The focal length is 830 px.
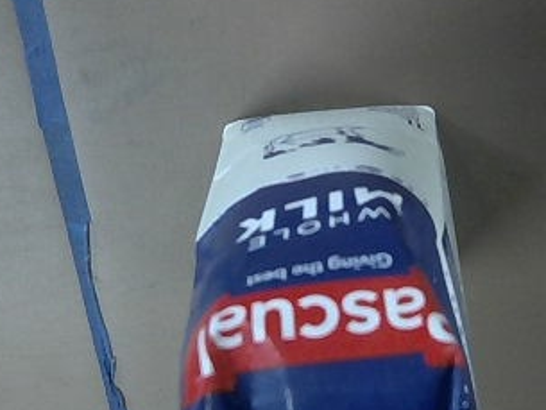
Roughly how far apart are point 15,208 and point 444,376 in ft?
0.726

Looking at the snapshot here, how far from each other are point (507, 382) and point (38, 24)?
0.224 metres

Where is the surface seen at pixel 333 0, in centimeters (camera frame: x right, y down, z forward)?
(2.0, -6.9, 27.9)

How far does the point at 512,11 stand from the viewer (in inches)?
10.86

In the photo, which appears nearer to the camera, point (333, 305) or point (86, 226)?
point (333, 305)

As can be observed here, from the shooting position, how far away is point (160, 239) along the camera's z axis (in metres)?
0.317

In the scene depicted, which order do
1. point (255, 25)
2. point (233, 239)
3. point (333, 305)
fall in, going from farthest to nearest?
point (255, 25), point (233, 239), point (333, 305)

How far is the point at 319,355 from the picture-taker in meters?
0.137

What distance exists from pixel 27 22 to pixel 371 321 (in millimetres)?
197

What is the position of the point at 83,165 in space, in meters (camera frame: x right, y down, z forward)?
(-0.069, -0.014, 0.308)

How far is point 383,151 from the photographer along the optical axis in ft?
0.705

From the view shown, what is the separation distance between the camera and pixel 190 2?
0.282 meters

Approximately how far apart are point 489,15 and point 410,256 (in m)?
0.153

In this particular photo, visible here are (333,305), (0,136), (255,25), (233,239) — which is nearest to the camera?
(333,305)

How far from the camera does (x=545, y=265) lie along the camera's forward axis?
0.311 meters

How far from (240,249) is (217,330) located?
0.087 ft

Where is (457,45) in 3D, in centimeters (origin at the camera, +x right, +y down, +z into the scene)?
(6.3, -5.5, 28.2)

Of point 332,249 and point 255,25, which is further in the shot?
point 255,25

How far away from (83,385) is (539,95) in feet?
0.696

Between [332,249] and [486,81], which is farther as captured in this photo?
[486,81]

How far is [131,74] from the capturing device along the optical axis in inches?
11.53

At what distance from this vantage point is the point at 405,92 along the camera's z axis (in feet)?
0.948

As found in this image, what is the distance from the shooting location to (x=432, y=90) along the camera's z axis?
0.945ft
